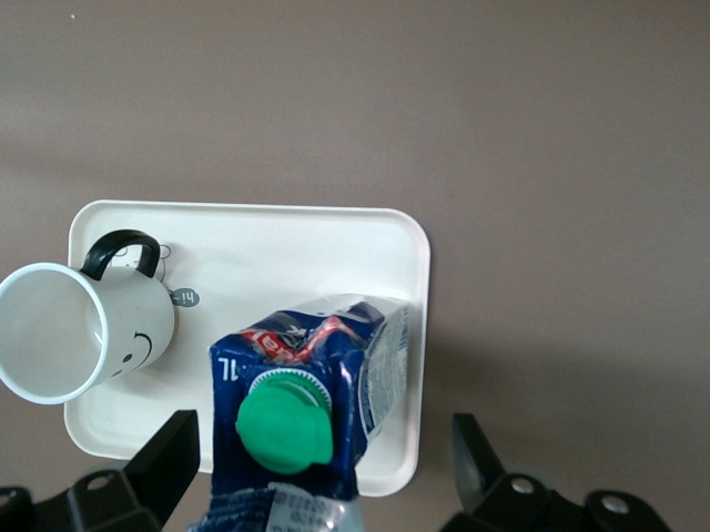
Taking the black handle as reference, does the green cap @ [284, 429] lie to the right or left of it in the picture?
right

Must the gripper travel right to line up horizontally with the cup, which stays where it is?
no

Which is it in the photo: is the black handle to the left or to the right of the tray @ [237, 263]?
left

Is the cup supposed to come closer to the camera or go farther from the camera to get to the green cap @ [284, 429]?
closer

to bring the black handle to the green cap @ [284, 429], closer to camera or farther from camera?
closer

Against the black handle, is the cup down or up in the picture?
down

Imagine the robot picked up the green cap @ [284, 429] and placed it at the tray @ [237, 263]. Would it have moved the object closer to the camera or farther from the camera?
farther

